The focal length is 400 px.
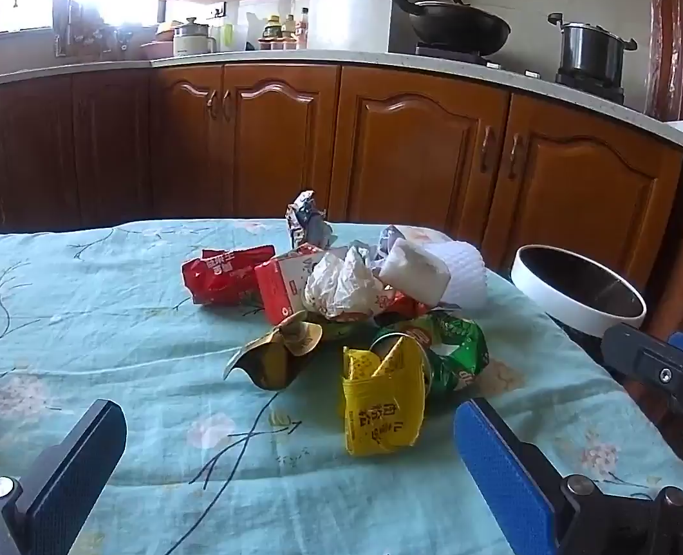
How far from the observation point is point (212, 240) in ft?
1.668

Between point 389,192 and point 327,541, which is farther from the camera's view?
point 389,192

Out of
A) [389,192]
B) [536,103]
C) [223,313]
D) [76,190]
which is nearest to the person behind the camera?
[223,313]

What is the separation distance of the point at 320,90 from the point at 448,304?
0.845 metres

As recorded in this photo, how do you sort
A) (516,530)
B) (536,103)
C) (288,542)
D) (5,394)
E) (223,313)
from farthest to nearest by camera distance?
(536,103) → (223,313) → (5,394) → (288,542) → (516,530)

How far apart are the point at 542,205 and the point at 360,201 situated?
492 millimetres

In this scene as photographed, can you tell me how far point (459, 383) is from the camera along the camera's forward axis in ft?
0.943

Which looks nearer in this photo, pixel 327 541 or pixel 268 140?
pixel 327 541

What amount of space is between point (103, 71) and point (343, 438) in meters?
1.518

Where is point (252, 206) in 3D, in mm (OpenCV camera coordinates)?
(-294, -237, 1310)

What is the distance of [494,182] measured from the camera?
906 mm

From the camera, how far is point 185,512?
19.2cm

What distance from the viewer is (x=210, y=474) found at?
219mm

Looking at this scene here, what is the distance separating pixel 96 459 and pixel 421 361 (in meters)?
0.217

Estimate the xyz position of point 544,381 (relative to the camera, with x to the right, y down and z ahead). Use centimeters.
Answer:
(18.6, 9.3, 32.6)

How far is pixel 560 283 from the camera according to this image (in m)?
0.572

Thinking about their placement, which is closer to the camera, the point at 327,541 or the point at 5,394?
the point at 327,541

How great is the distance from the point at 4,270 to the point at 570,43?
128.9 centimetres

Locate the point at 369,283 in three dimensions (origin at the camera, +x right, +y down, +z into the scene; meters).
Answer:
(0.022, 0.005, 0.320)

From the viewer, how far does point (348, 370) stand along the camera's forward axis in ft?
0.913

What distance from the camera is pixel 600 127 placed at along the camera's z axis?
0.728 metres

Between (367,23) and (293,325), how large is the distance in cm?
124.5

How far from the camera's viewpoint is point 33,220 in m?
1.121
